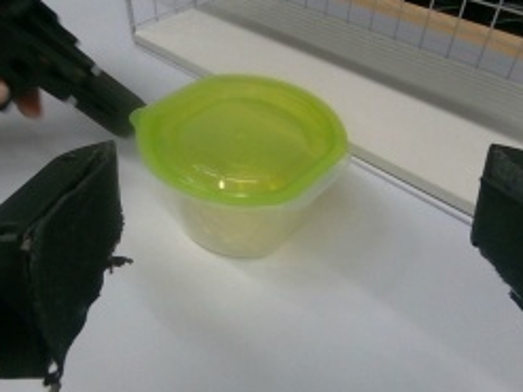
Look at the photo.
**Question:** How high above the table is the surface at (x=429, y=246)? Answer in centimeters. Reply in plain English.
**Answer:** The surface at (x=429, y=246) is 0.0 cm above the table.

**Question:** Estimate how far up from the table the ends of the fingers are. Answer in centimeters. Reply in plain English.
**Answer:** To bring its tips level with the table, the hand must descend 13.1 cm.

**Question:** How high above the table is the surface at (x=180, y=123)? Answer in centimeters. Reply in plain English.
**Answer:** Measured up from the table, the surface at (x=180, y=123) is at 5.7 cm.

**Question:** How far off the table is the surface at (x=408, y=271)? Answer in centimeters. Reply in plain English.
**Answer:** Relative to the table, the height of the surface at (x=408, y=271) is 0.0 cm.

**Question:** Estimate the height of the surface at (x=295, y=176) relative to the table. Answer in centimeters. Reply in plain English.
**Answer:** The surface at (x=295, y=176) is 5.9 cm above the table.

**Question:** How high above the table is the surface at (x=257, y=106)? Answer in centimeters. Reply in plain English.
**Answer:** Measured up from the table, the surface at (x=257, y=106) is at 5.7 cm.

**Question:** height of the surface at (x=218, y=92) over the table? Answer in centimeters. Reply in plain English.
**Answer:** Relative to the table, the height of the surface at (x=218, y=92) is 5.9 cm.

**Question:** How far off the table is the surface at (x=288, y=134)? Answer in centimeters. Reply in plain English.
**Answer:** Relative to the table, the height of the surface at (x=288, y=134) is 5.6 cm.

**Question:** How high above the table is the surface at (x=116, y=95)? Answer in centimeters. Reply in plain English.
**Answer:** The surface at (x=116, y=95) is 5.8 cm above the table.

